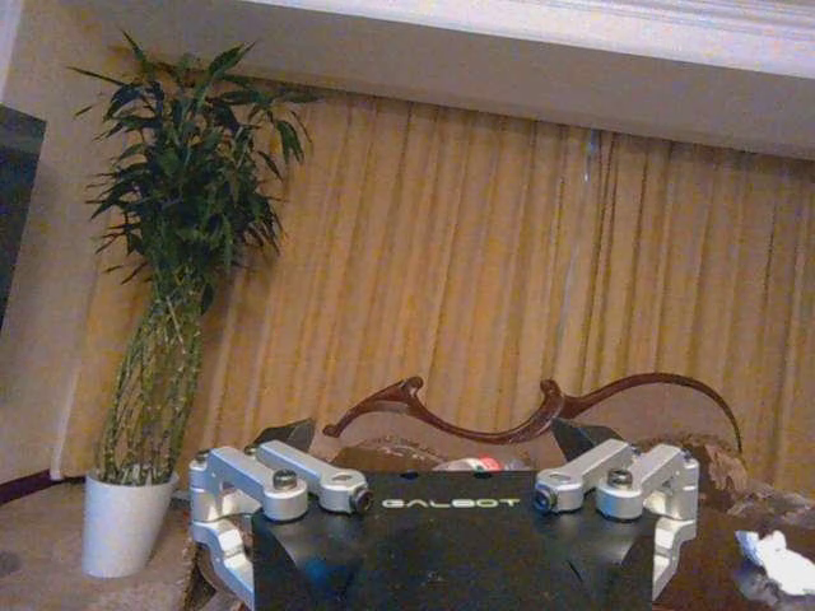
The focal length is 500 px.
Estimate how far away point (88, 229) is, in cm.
256.4
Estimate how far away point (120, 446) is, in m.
2.06
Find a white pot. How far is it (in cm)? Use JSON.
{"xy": [122, 514], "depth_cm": 183.6}
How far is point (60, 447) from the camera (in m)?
2.59
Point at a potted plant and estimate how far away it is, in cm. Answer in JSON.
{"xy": [191, 203], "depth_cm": 194.4}
